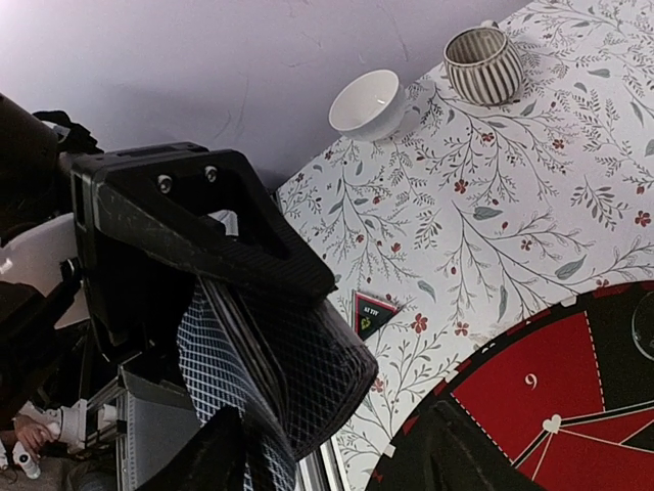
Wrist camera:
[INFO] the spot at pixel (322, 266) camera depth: 10.6 cm
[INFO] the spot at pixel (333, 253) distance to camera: 45.8 cm
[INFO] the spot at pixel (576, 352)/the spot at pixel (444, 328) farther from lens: The spot at pixel (444, 328)
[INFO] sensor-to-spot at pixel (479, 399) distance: 26.6 cm
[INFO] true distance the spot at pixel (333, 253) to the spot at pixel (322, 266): 35.3 cm
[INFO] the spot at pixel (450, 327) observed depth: 31.7 cm
